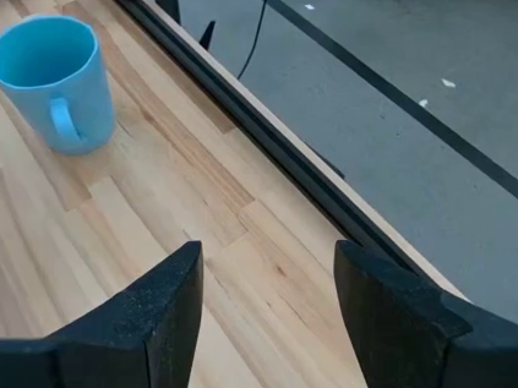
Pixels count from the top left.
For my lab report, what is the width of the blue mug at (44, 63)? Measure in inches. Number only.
3
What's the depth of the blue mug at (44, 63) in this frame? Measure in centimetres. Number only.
37
